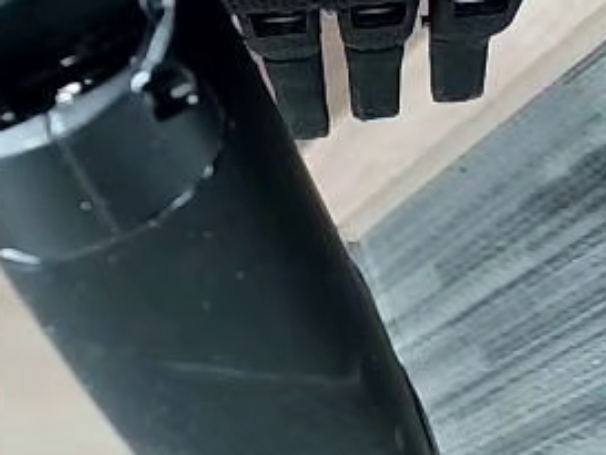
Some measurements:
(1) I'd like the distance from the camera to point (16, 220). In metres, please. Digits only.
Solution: 0.060
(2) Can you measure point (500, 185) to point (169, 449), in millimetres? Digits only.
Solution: 669
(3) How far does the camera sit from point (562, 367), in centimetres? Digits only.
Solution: 65.6
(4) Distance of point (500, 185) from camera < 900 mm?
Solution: Yes
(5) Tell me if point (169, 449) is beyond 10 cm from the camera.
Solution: No
